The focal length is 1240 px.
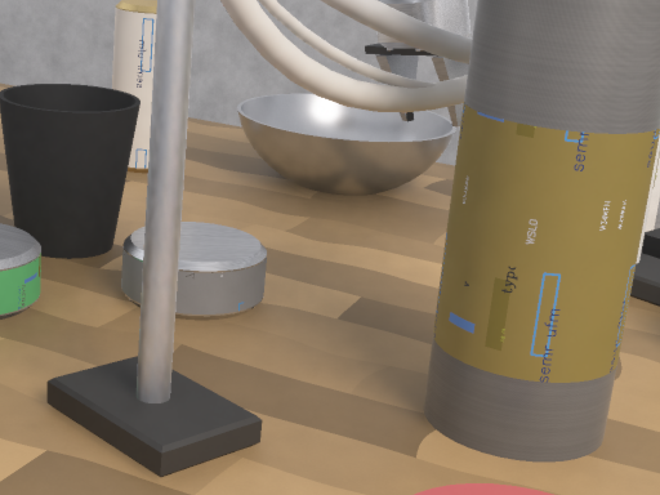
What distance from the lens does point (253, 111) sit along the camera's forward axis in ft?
3.435

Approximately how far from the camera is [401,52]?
840mm

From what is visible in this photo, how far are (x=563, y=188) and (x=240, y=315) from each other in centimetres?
24.4

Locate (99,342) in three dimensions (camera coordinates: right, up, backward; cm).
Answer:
(-12.3, -5.1, -66.0)

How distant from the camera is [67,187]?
0.762 m

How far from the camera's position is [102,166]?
0.767 metres

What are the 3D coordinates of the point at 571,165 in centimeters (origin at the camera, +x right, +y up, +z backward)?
(10.3, 3.5, -53.6)

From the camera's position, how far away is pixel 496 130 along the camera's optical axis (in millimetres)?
546

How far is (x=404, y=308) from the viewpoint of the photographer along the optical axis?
2.485 ft

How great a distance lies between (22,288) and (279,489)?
0.738 feet

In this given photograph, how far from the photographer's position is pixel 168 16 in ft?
1.667

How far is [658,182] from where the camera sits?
0.945 meters

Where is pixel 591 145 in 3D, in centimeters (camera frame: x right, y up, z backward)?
(11.0, 4.3, -53.4)

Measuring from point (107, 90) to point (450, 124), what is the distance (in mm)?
321

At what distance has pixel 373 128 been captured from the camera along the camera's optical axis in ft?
3.587

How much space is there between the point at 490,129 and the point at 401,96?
0.087 m
